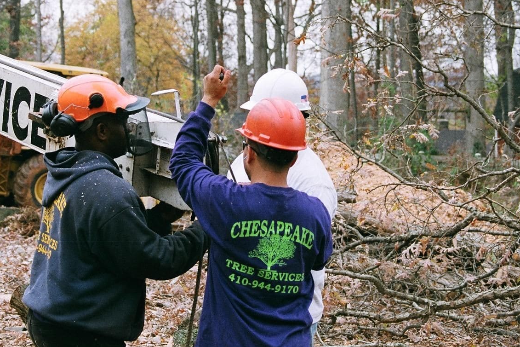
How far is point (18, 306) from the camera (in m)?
4.449
